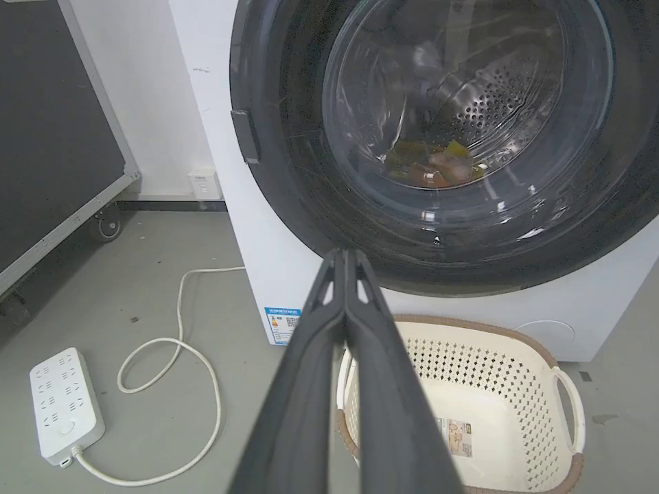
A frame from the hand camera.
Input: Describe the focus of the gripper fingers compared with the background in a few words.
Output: Fingers slightly blurred, background fairly clear
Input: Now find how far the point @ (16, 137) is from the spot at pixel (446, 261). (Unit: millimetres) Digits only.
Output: 973
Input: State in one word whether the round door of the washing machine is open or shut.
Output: Shut
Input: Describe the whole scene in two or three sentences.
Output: A white front-loading washing machine with a large dark-rimmed round door stands on a grey floor, with some colourful items visible inside its drum. A cream perforated basket with a brown rim sits in front of it, and a white power strip with a long cord lies on the floor to the left. Dark gripper fingers reach into the middle of the view, and a dark panel with a metal edge and wheels stands at the upper left.
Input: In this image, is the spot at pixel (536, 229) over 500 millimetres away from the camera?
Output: No
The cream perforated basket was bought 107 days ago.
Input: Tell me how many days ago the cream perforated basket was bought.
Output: The cream perforated basket was bought 107 days ago.
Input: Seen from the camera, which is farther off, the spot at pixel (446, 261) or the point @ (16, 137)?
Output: point @ (16, 137)
